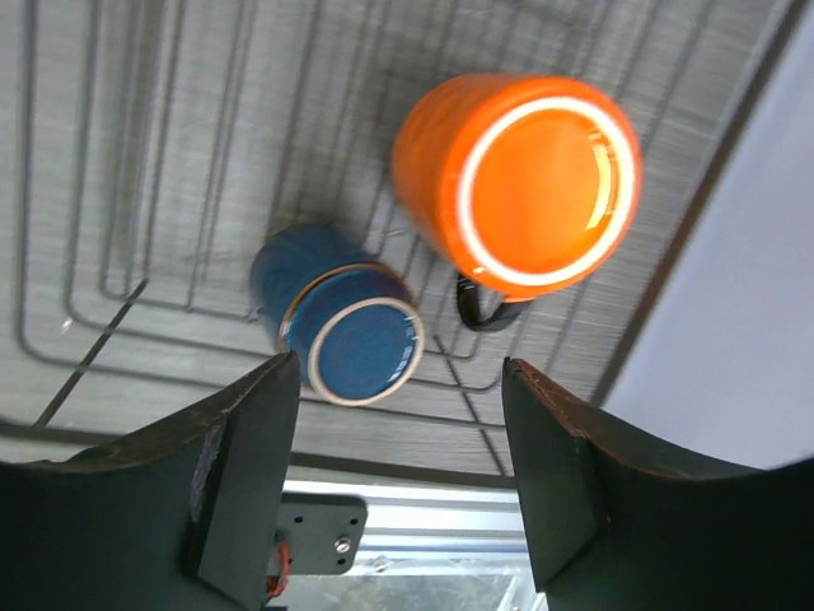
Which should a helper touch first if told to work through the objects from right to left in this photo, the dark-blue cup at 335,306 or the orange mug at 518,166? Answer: The orange mug.
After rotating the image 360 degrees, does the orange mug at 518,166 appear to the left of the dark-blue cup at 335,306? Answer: No.
